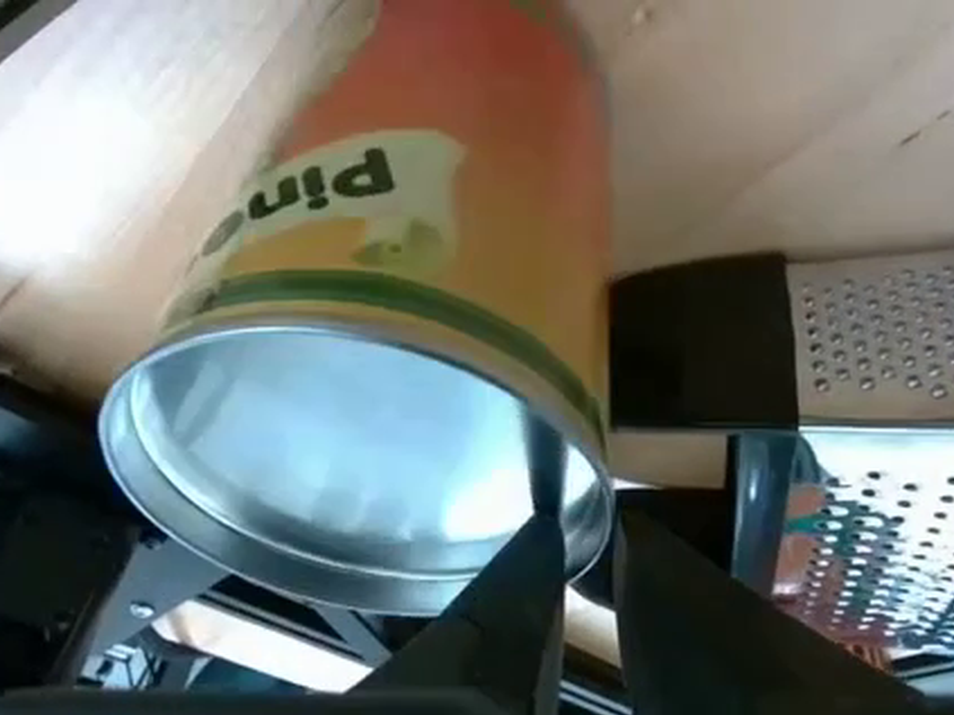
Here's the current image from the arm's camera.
**Question:** Does the orange can at <398, 294> lie left or right of the jaws?
(A) right
(B) left
**Answer:** (B) left

**Question:** wrist camera vertical offset from the tool axis to the orange can at <398, 294>
(A) down 4 centimeters
(B) up 4 centimeters
**Answer:** (B) up 4 centimeters

